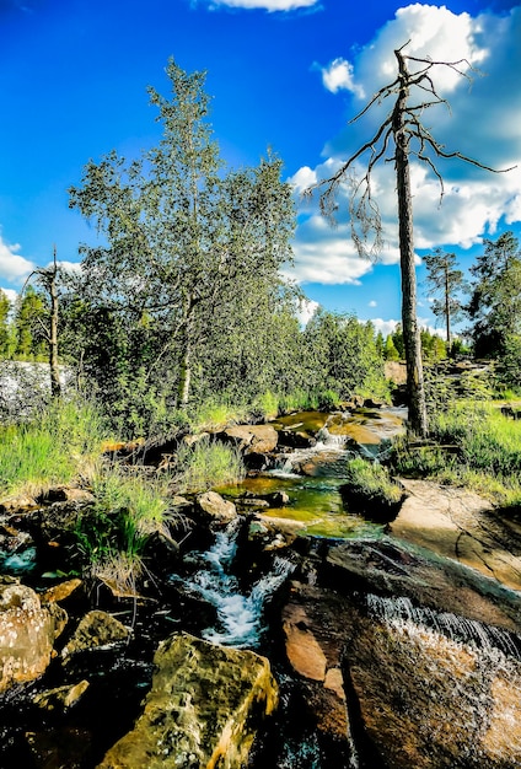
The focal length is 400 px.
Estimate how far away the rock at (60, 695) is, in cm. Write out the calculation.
Edges: (32, 703), (88, 687)
Physical span ~ 36.5 cm
Span in pixels = sqrt((88 - 32)**2 + (703 - 687)**2) = 58 px
Distance = focal length * physical span / span in pixels = 400 * 36.5 / 58 = 251.7 cm
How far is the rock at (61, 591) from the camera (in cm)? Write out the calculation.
Edges: (40, 601), (82, 582)
Physical span ~ 40.9 cm
Span in pixels = sqrt((82 - 40)**2 + (601 - 582)**2) = 46 px
Distance = focal length * physical span / span in pixels = 400 * 40.9 / 46 = 355.7 cm
